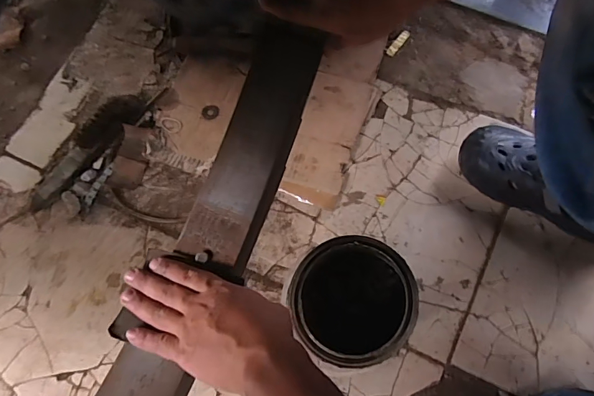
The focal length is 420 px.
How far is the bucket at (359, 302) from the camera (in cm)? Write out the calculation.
Edge pixels: (281, 301), (419, 300)
Physical size ≈ 18.5 cm
Size in pixels = √((419 - 281)² + (301 - 300)²) = 138 px
Depth = focal length · physical size / size in pixels = 420 · 18.5 / 138 = 56.3 cm
